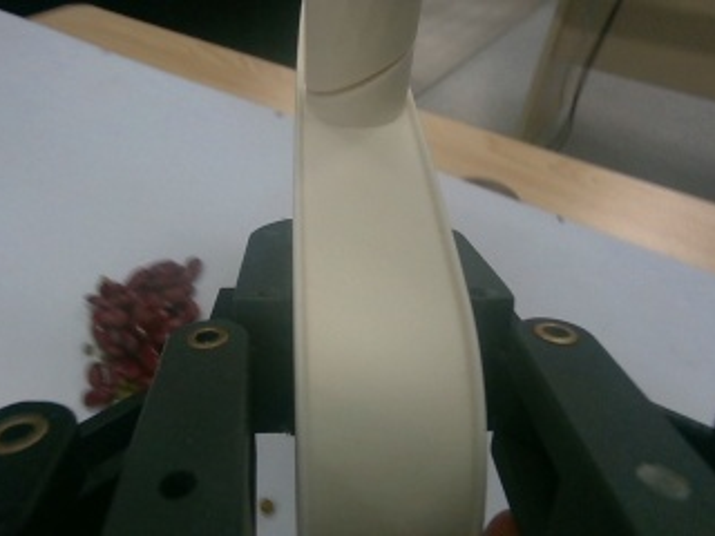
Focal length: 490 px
[request] How far apart are the brush at (380,336) and pixel (579,318) in real space, point to point?
(A) 0.19 m
(B) 0.05 m
(C) 0.08 m
(D) 0.13 m
[reply] (A)
[request] What depth would a depth sensor at the camera report for pixel (608,188)?
(A) 0.34 m
(B) 0.21 m
[reply] (A)
[request] Tell me by how much pixel (579,318) is farther from the camera than the brush at (380,336).
(A) 0.10 m
(B) 0.16 m
[reply] (B)
[request] How far away does pixel (144,358) sit from the point where this was shot?
(A) 0.19 m
(B) 0.88 m
(C) 0.09 m
(D) 0.41 m
[reply] (A)
[request] Which is further into the scene, pixel (117,50) or pixel (130,224)?
(A) pixel (130,224)
(B) pixel (117,50)
[reply] (B)
[request] Quick one: depth of pixel (452,77)?
(A) 3.62 m
(B) 2.02 m
[reply] (B)
[request] Compute the depth of pixel (130,184) in camera coordinates.
(A) 0.28 m
(B) 0.60 m
[reply] (A)
[request] Roughly how far is pixel (144,358) from pixel (130,224) in the actual scene?
(A) 0.10 m
(B) 0.20 m
[reply] (A)
